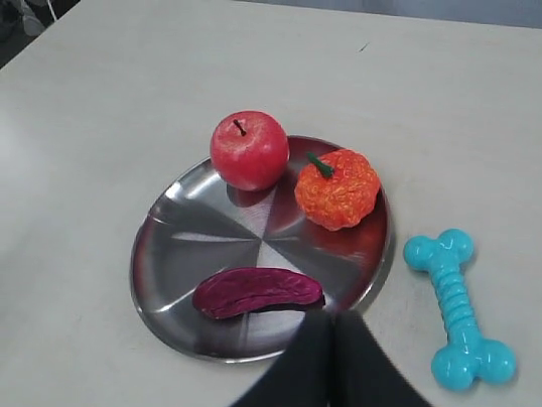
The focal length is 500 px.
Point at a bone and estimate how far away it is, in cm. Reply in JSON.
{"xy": [470, 357], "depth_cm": 36.6}
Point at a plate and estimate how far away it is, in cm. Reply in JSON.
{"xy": [207, 227], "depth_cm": 52.2}
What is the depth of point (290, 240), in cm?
49.2
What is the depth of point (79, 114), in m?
0.708
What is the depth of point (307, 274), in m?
0.464
